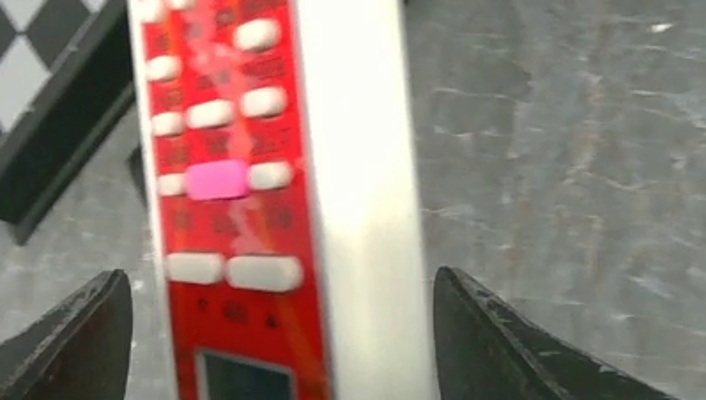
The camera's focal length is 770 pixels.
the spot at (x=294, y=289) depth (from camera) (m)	0.10
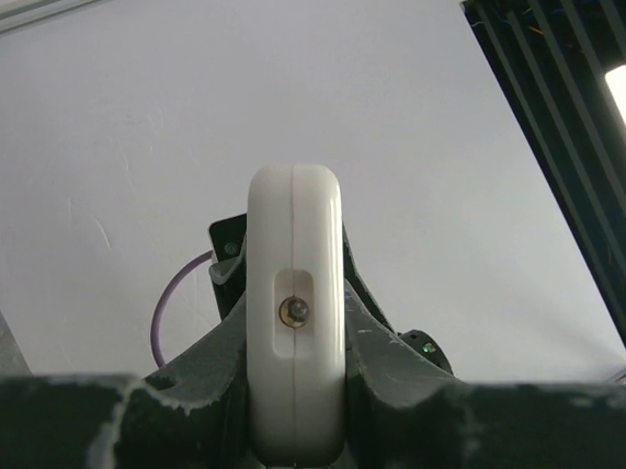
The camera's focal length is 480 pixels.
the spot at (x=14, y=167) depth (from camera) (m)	0.71
